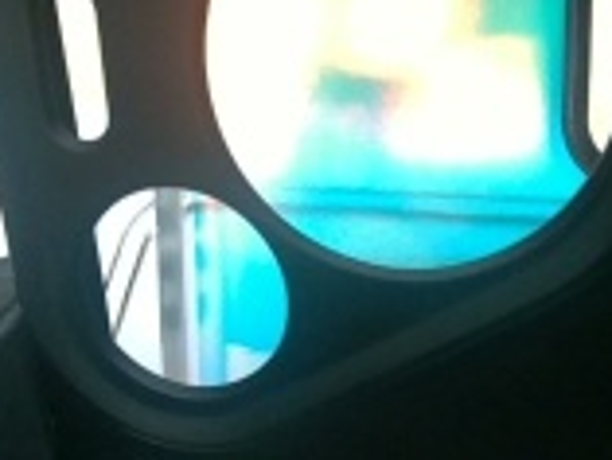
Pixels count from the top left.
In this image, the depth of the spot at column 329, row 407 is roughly 0.074m.
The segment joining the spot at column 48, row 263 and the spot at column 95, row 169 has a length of 0.010m.
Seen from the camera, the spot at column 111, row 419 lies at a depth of 0.080m.
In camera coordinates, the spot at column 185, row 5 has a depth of 0.069m.
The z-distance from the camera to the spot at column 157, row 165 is 0.074m.
